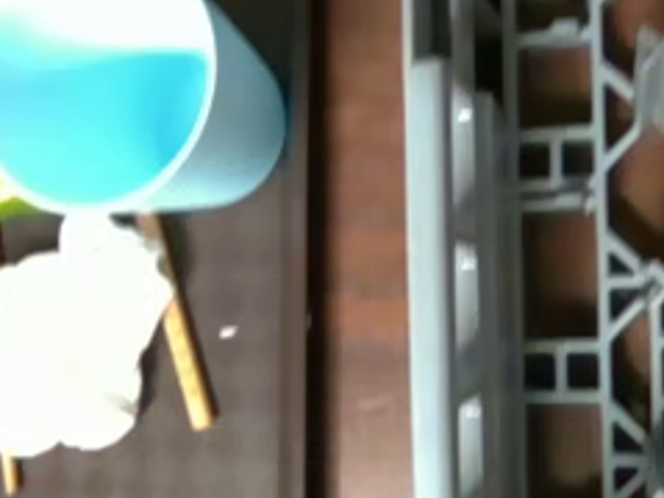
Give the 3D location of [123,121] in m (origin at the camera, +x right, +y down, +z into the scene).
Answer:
(-0.071, -0.043, 0.320)

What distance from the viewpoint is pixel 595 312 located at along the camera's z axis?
28.2 cm

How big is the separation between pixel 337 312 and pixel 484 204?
0.09 meters

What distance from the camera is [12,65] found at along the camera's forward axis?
0.902 ft

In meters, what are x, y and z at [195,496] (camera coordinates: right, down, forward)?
(-0.049, 0.090, 0.328)

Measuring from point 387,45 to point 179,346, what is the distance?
0.13 m

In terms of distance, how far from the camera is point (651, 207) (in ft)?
0.92

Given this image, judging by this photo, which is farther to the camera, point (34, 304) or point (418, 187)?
point (34, 304)

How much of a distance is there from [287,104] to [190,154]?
0.09 meters

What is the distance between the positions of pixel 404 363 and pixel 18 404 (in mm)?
138

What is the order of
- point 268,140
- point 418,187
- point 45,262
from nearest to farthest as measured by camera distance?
1. point 418,187
2. point 268,140
3. point 45,262

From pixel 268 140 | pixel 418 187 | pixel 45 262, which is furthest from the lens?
pixel 45 262

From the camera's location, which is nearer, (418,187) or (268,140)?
(418,187)

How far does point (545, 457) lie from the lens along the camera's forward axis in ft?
0.93

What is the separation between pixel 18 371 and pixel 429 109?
7.70 inches

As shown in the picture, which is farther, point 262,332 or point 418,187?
point 262,332

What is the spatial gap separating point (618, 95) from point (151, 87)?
0.529 ft

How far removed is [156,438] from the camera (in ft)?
1.09

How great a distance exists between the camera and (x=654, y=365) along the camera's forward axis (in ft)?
0.87

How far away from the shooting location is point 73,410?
1.055 feet

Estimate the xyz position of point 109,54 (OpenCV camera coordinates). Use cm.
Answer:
(-7.2, -6.4, 30.7)

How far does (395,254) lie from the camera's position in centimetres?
31.2

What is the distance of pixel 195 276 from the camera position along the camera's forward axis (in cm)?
33.2
